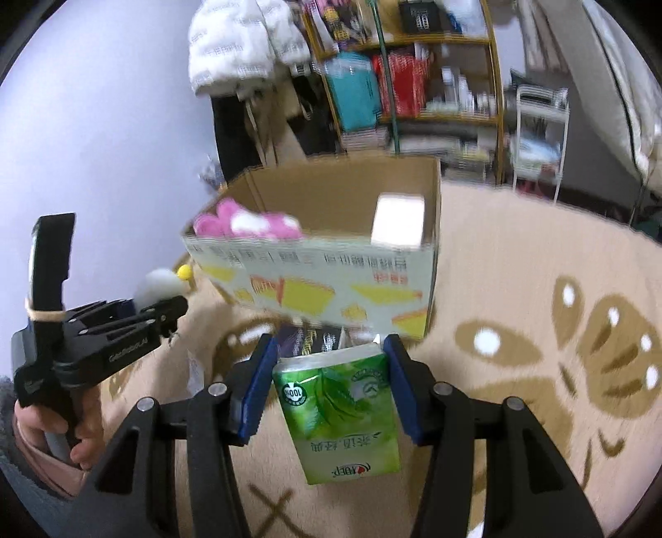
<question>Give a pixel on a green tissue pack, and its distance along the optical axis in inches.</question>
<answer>(343,409), 3.9 in</answer>
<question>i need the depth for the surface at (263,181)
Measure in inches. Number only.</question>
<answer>12.5</answer>
